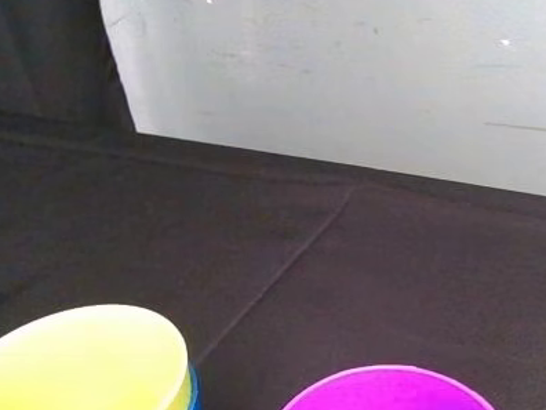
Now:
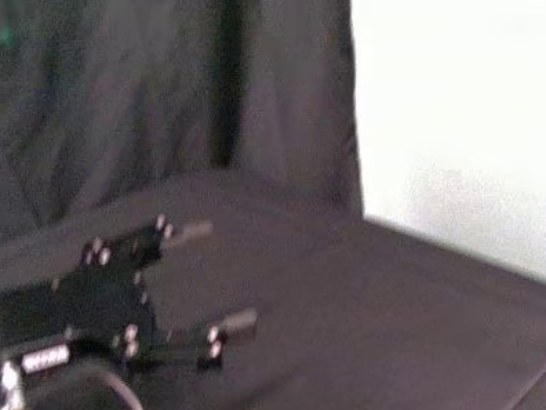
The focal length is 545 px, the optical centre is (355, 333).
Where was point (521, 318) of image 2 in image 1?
[295, 192]
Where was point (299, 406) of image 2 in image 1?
[35, 311]
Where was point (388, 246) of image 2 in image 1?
[149, 152]
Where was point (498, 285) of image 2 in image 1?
[270, 168]
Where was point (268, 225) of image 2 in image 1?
[4, 150]
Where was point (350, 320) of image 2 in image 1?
[103, 222]
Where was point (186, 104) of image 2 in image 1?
out of view
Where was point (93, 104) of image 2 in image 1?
out of view
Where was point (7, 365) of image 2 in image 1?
out of view
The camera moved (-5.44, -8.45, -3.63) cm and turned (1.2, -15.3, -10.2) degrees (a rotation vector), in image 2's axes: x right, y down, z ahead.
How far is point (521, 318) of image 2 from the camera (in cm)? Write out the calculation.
Same point in image 1: (295, 192)
Lens distortion: small
Without the rotation = (295, 192) rotated by (-1.2, 15.3, 10.2) degrees = (466, 207)
Shift in y = 207 - 318 = -111 px
Pixels from centre = 207 - 333 = -126 px
Depth = (focal length * move down - pixels from centre * move ahead) / shift = (545 * (-8.45) - (-126) * (-3.63)) / (-111) = (-4605.25 - 457.38) / (-111) = -5062.63 / (-111) = 45.6 cm
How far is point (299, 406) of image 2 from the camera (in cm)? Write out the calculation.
Same point in image 1: (35, 311)
Lens distortion: small
Without the rotation = (35, 311) rotated by (-1.2, 15.3, 10.2) degrees = (214, 286)
Shift in y = 286 - 406 = -120 px
Pixels from centre = 286 - 333 = -47 px
Depth = (focal length * move down - pixels from centre * move ahead) / shift = (545 * (-8.45) - (-47) * (-3.63)) / (-120) = (-4605.25 - 170.61) / (-120) = -4775.86 / (-120) = 39.8 cm
